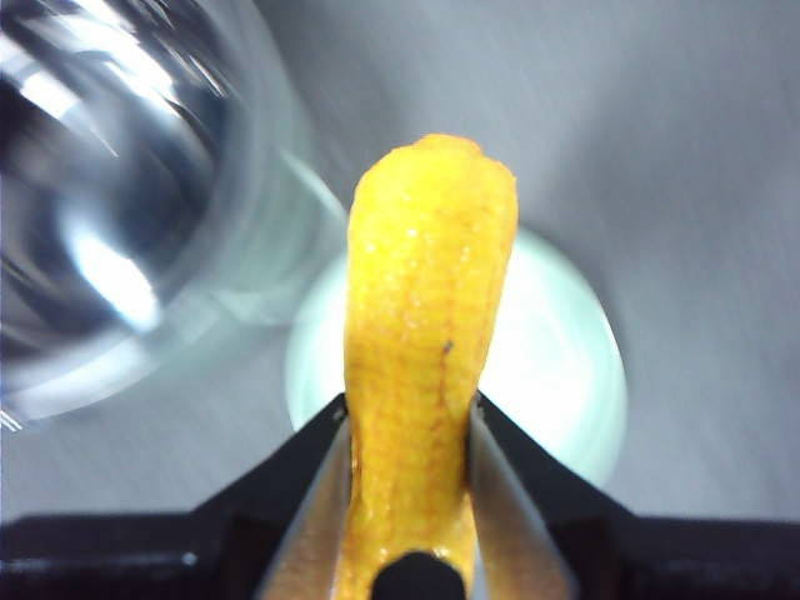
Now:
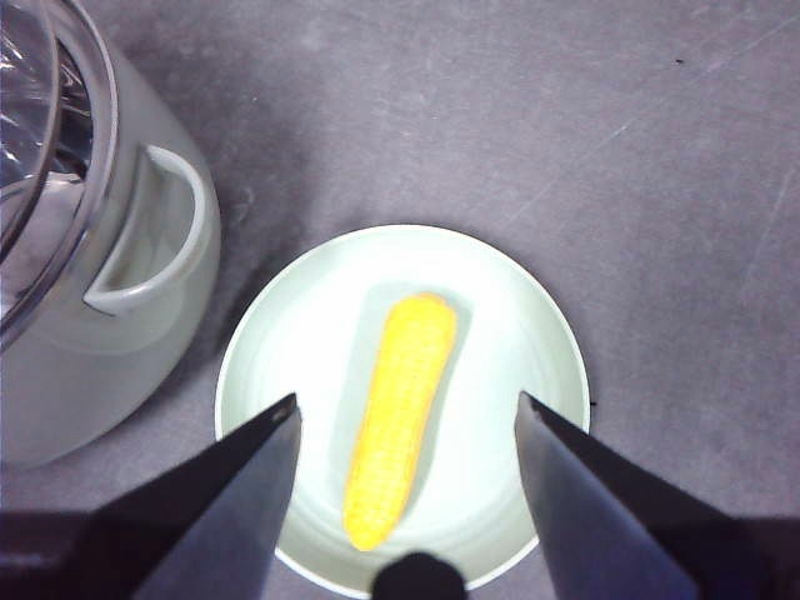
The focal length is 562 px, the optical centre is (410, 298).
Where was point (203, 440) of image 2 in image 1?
[278, 387]
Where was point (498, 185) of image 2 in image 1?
[587, 196]
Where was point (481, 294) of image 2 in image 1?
[551, 305]
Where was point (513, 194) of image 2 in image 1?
[599, 208]
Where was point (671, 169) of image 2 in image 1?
[754, 213]
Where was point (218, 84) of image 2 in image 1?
[324, 20]
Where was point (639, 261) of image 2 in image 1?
[699, 299]
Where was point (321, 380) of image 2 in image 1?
hidden
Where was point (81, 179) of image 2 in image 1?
[187, 119]
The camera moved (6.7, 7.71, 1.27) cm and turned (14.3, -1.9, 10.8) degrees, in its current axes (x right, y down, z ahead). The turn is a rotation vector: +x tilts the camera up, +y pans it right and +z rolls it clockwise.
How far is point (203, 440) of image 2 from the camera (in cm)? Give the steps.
Same point in image 1: (278, 387)
Lens distortion: small
Corrected for the turn = (278, 387) rotated by (-14.3, 1.9, -10.8) degrees = (322, 562)
Disparity in y = 562 - 440 = 122 px
Pixels from centre = 562 - 298 = 264 px
Depth = (focal length * move down - pixels from centre * move ahead) / disparity = (562 * 7.71 - 264 * 1.27) / 122 = (4333.02 - 335.28) / 122 = 3997.74 / 122 = 32.8 cm
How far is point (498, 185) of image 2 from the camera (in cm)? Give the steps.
Same point in image 1: (587, 196)
Lens distortion: small
Corrected for the turn = (587, 196) rotated by (-14.3, 1.9, -10.8) degrees = (595, 304)
Disparity in y = 304 - 185 = 119 px
Pixels from centre = 304 - 298 = 6 px
Depth = (focal length * move down - pixels from centre * move ahead) / disparity = (562 * 7.71 - 6 * 1.27) / 119 = (4333.02 - 7.62) / 119 = 4325.4 / 119 = 36.3 cm
